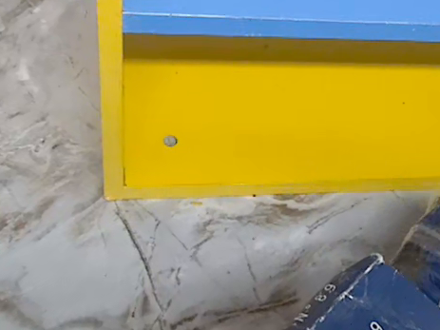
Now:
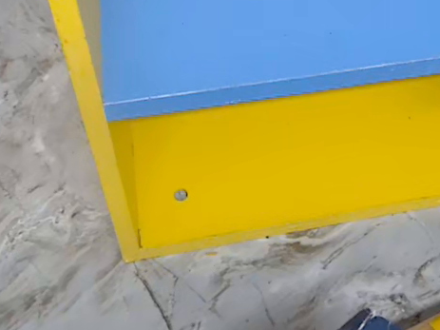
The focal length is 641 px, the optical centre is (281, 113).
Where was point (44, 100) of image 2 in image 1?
[32, 31]
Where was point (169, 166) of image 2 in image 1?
[162, 111]
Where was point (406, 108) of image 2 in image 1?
[400, 93]
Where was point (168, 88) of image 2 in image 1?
[191, 9]
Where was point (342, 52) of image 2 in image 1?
[366, 5]
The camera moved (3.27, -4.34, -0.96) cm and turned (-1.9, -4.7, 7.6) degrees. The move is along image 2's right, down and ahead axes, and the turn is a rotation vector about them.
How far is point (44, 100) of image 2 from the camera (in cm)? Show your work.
Same point in image 1: (32, 31)
Lens distortion: small, but non-square pixels can throw off triangulation
Depth ≈ 52.3 cm
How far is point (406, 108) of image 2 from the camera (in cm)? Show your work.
Same point in image 1: (400, 93)
Lens distortion: small
Corrected for the turn = (400, 93) rotated by (1.9, 4.7, -7.6) degrees = (450, 52)
Shift in y = 52 - 108 = -56 px
Pixels from centre = 52 - 113 = -61 px
Depth = (focal length × move down - pixels from centre × move ahead) / shift = (641 × (-4.34) - (-61) × (-0.96)) / (-56) = (-2781.94 - 58.56) / (-56) = -2840.5 / (-56) = 50.7 cm
